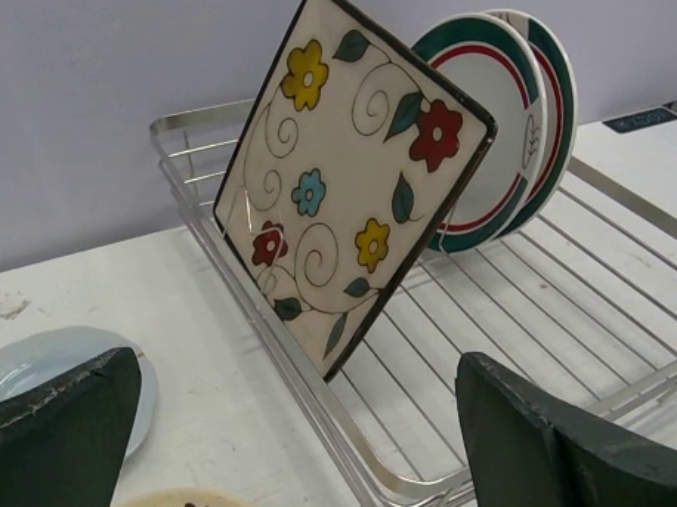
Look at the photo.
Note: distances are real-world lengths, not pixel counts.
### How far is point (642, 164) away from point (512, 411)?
692 mm

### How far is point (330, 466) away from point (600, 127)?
594 mm

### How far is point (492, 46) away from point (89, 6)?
311 mm

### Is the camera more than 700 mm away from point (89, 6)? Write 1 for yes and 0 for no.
0

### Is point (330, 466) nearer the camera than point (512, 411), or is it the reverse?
point (512, 411)

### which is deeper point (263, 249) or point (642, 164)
point (642, 164)

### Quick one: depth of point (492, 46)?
475 mm

